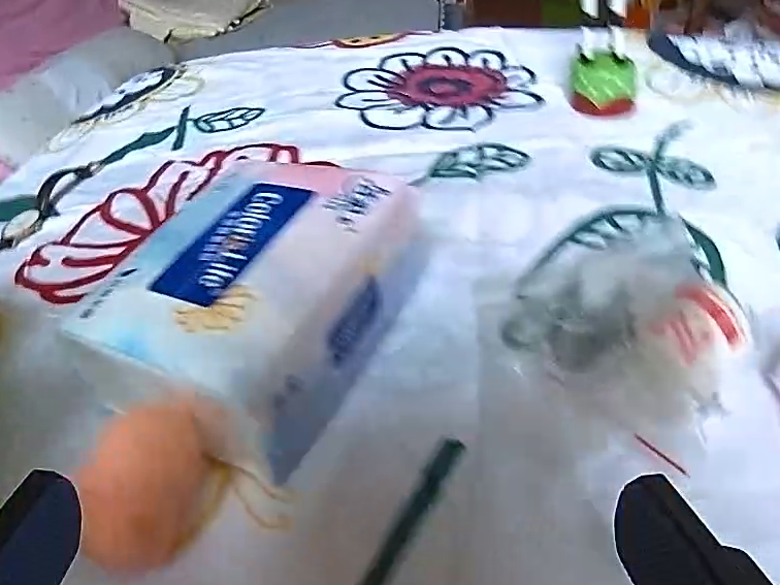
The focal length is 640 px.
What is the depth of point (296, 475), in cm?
20.9
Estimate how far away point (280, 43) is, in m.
1.883
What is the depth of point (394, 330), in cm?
25.5
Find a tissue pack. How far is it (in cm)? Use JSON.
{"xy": [266, 292], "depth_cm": 20.7}
